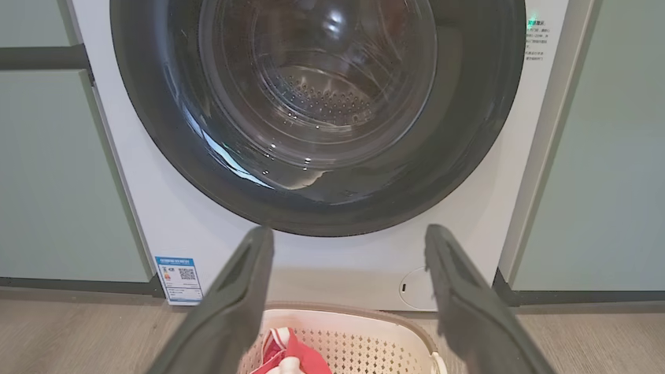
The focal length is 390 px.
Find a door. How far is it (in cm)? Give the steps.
Location: (320, 68)
Endpoints: (123, 77), (519, 77)
Size in pixels = 519 - 123 = 396 px
True size ≈ 48.1 cm
Depth = focal length * true size / size in pixels = 390 * 48.1 / 396 = 47.4 cm
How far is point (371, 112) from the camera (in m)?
0.55
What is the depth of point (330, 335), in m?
0.59
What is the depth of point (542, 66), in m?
0.49
